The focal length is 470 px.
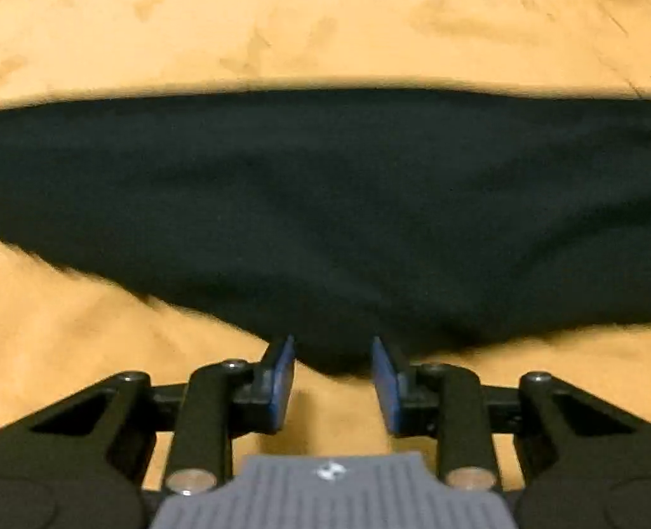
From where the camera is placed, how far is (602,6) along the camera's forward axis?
1.838 ft

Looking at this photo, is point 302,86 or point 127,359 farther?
point 302,86

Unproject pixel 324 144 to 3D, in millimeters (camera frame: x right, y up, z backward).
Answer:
(-1, 76, -300)

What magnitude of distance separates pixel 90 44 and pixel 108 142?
308 mm

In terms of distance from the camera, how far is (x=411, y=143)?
0.970 ft

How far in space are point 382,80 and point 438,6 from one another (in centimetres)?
22.7

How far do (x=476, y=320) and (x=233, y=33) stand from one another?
444 mm

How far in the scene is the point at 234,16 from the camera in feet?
1.765

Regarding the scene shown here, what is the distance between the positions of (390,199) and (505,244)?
6.7 centimetres

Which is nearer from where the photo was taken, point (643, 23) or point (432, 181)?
point (432, 181)

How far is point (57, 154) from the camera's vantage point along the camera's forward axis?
0.332 m

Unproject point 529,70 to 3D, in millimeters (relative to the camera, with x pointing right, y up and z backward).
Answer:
(181, 170, -376)

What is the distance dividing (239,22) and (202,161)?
1.019ft

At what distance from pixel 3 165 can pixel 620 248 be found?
0.447 m

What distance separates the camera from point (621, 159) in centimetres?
27.2

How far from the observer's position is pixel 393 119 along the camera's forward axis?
0.316 metres

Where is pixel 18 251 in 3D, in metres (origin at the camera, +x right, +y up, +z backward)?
(-0.200, 0.006, -0.269)

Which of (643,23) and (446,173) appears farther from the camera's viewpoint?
(643,23)

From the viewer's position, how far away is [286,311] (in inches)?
7.48

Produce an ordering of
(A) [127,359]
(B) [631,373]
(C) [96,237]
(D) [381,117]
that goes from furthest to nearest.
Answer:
(D) [381,117] → (C) [96,237] → (A) [127,359] → (B) [631,373]

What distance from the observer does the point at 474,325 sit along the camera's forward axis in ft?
0.628

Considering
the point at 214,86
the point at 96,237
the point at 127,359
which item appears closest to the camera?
the point at 127,359

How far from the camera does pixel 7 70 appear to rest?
51.6 centimetres
